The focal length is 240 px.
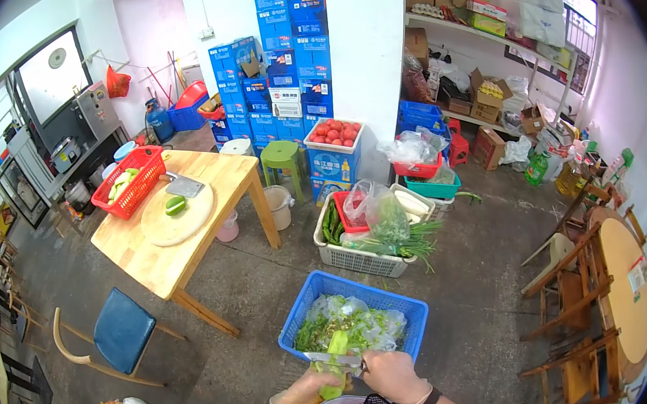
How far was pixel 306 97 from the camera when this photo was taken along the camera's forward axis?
1373 mm

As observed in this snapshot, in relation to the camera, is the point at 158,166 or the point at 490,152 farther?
the point at 490,152

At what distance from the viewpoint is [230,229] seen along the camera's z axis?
4.680 ft

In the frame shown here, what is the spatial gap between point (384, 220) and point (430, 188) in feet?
1.353

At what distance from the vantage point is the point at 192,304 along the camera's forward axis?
0.756 meters

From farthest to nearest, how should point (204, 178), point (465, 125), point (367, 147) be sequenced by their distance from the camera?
point (465, 125) > point (367, 147) > point (204, 178)

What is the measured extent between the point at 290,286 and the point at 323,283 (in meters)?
0.316

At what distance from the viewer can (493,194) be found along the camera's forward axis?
1835mm

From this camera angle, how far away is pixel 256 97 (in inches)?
56.23

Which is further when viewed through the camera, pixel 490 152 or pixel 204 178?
pixel 490 152

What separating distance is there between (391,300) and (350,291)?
205 mm

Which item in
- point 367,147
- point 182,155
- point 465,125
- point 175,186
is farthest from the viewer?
point 465,125

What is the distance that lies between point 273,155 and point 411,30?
1605mm

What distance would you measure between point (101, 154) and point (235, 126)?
3.694 feet

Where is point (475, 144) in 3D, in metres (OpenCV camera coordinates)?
(1.456, -0.562, 1.964)

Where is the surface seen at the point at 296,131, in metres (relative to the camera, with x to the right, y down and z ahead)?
(-0.179, -0.470, 1.568)

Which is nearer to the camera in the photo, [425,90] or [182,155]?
[182,155]

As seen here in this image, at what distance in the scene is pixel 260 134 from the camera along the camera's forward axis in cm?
164.0

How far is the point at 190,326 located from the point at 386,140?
1561mm

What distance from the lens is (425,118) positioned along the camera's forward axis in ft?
4.895

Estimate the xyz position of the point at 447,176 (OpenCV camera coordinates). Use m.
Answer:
(0.775, -0.166, 1.380)

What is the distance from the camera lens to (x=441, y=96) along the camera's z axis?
197.6cm

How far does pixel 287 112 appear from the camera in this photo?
147.2 cm
